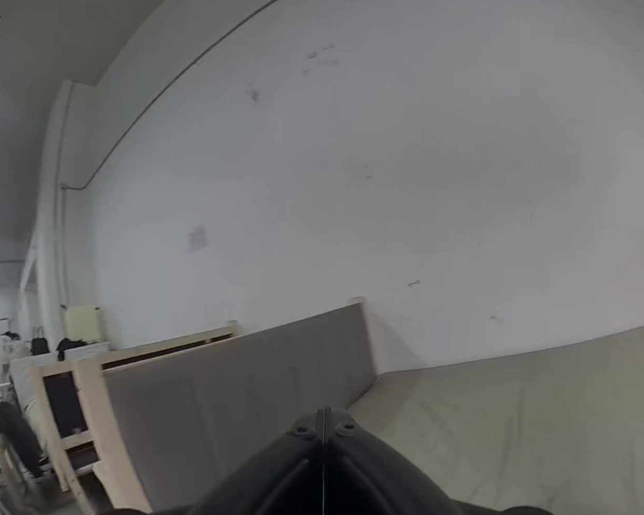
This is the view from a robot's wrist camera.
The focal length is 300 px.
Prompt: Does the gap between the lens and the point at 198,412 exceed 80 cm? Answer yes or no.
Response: No.

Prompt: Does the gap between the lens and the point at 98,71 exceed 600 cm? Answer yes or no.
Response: No.

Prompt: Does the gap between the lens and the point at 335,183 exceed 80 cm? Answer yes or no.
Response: Yes.

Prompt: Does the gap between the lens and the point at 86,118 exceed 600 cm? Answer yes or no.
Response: No.

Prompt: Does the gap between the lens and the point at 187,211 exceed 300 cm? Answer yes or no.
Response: No.

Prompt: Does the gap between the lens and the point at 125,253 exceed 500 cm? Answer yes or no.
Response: No.

